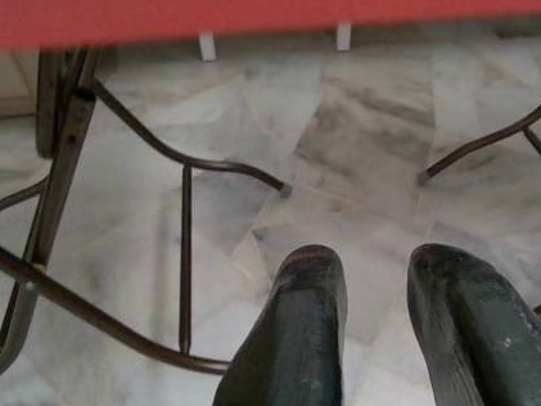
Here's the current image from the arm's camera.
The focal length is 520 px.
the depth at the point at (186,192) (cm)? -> 102.3cm.
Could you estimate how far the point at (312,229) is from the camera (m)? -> 1.125m.
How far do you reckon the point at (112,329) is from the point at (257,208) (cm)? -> 54.1cm.
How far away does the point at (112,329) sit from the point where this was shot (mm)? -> 697mm.
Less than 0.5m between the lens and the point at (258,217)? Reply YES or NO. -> NO.
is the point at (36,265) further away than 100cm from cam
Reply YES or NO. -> NO.
